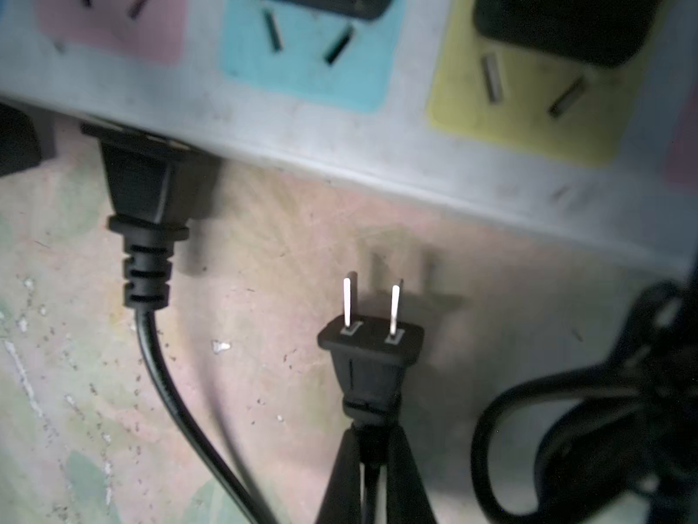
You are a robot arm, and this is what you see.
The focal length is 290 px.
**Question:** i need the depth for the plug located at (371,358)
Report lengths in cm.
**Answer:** about 7.7 cm

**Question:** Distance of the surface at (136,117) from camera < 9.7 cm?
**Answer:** yes

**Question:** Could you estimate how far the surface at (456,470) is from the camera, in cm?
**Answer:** about 9.4 cm

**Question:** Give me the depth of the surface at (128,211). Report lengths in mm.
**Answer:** about 84 mm

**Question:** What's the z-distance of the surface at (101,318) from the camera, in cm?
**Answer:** about 11.2 cm

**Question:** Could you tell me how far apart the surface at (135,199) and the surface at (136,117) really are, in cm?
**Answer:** about 2.0 cm

